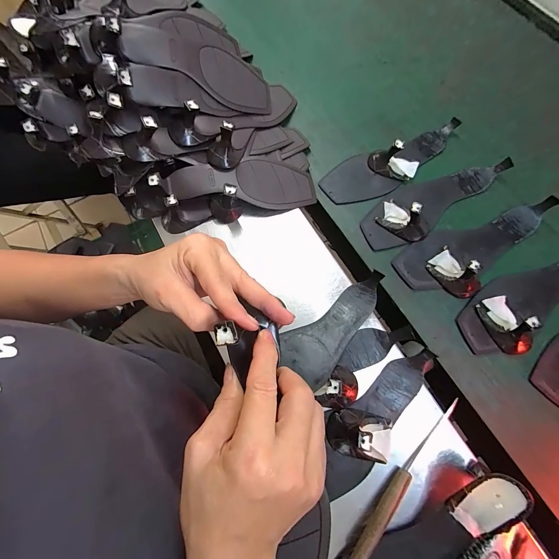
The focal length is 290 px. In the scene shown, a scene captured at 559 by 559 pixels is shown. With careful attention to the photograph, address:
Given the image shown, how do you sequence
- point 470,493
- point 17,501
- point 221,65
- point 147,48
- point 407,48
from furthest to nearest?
point 407,48, point 221,65, point 147,48, point 470,493, point 17,501

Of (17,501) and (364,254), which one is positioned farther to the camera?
(364,254)

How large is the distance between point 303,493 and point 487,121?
0.598 m

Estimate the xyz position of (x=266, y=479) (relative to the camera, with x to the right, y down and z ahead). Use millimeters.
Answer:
(-7, 105, 153)

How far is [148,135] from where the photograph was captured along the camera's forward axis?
36.3cm

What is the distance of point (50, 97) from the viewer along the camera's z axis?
1.356 feet

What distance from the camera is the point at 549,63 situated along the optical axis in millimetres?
524

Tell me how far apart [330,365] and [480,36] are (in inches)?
27.12

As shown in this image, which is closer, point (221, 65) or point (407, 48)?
point (221, 65)

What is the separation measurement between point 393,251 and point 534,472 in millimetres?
299

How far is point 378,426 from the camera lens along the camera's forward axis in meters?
0.326

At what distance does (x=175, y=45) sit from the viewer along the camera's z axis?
1.259 ft

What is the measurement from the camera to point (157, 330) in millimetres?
474

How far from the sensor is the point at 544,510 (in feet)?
1.054

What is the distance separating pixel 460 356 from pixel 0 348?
1.481 ft

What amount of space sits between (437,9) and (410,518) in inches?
33.91

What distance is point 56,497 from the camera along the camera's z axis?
6.36 inches

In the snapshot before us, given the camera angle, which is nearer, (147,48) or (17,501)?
(17,501)

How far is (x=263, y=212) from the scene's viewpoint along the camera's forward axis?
42.6cm

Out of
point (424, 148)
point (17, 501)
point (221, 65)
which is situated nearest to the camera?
point (17, 501)

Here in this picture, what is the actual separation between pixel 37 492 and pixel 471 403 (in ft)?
1.357

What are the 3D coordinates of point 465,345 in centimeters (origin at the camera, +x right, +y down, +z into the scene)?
(24.0, 8.5, 37.3)

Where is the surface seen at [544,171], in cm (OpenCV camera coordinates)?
(39.8, -16.3, 43.6)
